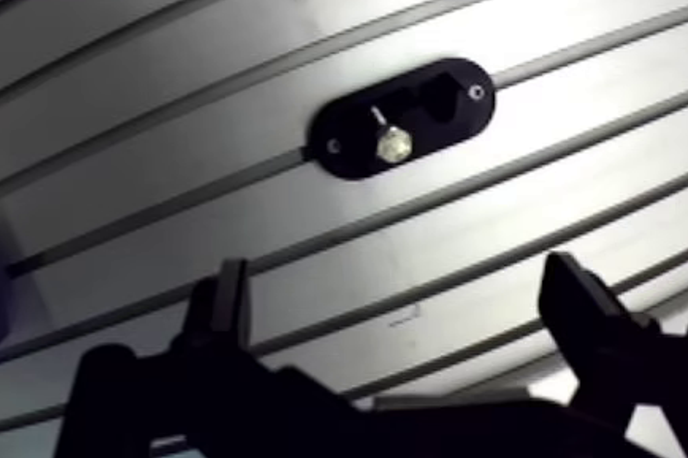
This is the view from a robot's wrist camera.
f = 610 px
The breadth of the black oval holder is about 4.5 cm.
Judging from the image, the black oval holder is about 11.0 cm long.
